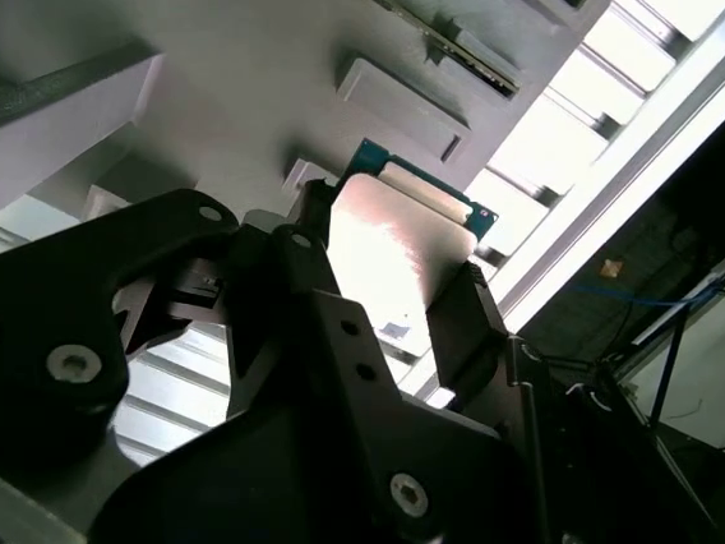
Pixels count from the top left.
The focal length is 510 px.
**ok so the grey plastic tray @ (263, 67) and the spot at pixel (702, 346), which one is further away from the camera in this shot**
spot at pixel (702, 346)

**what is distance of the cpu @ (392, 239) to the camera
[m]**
0.147

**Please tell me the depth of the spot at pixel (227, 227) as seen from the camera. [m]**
0.109

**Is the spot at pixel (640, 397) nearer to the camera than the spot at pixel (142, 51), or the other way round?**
spot at pixel (142, 51)

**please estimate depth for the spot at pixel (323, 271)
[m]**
0.107

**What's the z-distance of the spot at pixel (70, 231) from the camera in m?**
0.085

